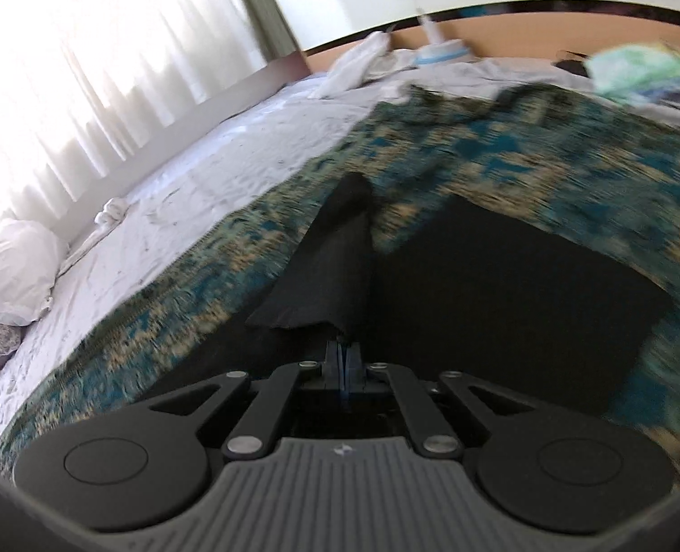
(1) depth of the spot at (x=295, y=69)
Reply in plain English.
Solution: Seen from the camera, the spot at (x=295, y=69) lies at a depth of 140.4 centimeters.
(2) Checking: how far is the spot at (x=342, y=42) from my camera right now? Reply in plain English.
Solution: The distance from the camera to the spot at (x=342, y=42) comes out to 103.7 centimeters.
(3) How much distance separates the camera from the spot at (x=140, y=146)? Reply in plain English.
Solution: Along the camera's viewing axis, the spot at (x=140, y=146) is 123.6 centimeters out.
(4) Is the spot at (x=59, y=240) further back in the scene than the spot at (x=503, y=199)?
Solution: Yes.
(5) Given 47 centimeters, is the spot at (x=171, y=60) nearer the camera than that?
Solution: No.
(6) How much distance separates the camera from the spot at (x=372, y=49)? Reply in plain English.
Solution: Measured from the camera, the spot at (x=372, y=49) is 80.4 centimeters away.
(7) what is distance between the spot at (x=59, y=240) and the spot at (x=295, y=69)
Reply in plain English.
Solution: The real-world distance between the spot at (x=59, y=240) and the spot at (x=295, y=69) is approximately 136.5 centimeters.
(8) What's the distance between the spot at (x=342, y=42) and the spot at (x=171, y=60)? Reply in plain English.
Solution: Measured point to point, the spot at (x=342, y=42) and the spot at (x=171, y=60) are 77.8 centimeters apart.
